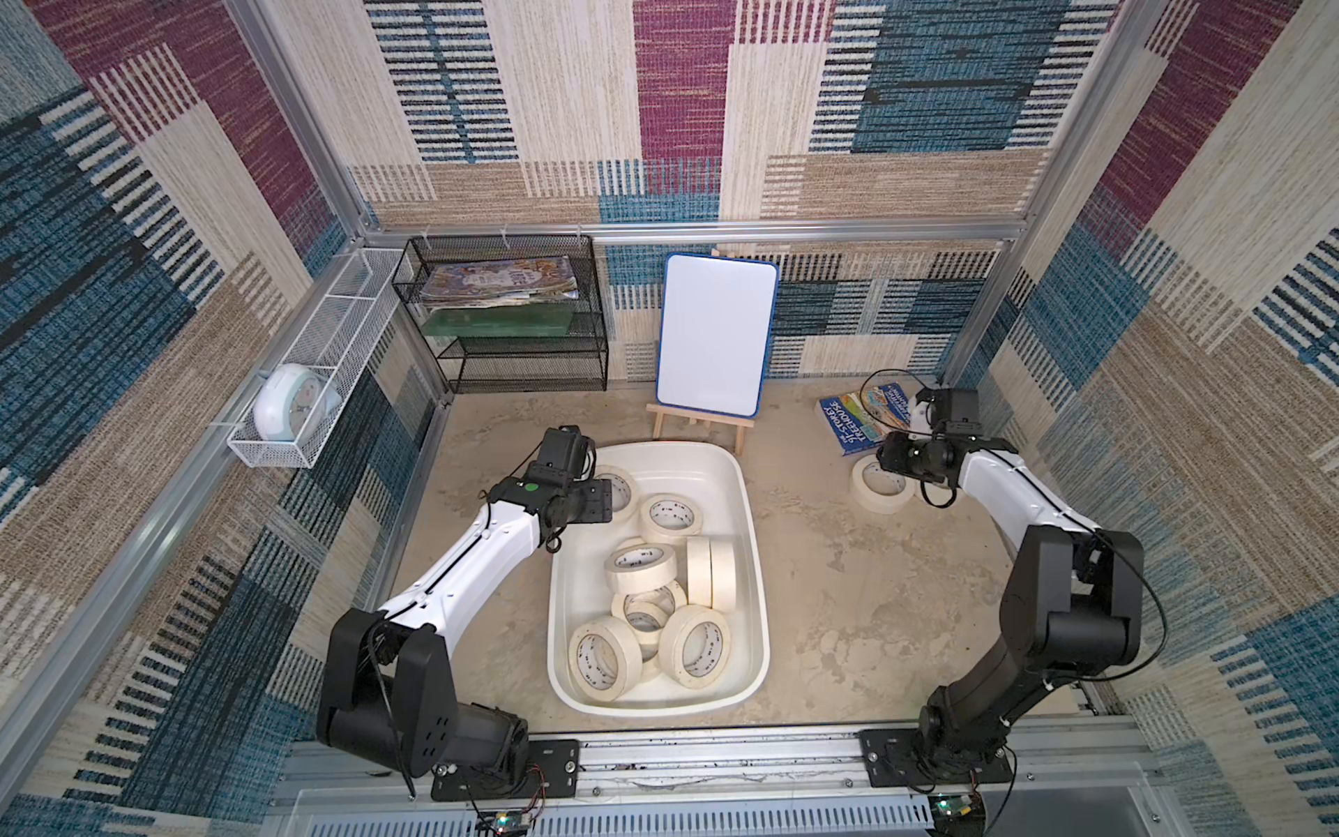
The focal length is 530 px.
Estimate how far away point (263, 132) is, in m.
0.752
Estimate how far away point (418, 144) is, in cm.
85.3
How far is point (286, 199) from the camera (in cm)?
79.2
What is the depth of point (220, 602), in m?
0.659
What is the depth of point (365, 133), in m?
0.838
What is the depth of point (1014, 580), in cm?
51.9
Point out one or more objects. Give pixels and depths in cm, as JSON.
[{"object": "small wooden easel", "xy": [740, 423], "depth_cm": 105.4}, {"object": "white board blue frame", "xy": [715, 324], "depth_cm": 101.3}, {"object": "black wire mesh shelf", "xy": [526, 313], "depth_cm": 106.0}, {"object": "flat tape roll", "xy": [641, 567], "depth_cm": 81.5}, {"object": "white round alarm clock", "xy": [291, 403], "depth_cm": 63.4}, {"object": "green book on shelf", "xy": [458, 319], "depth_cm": 101.2}]
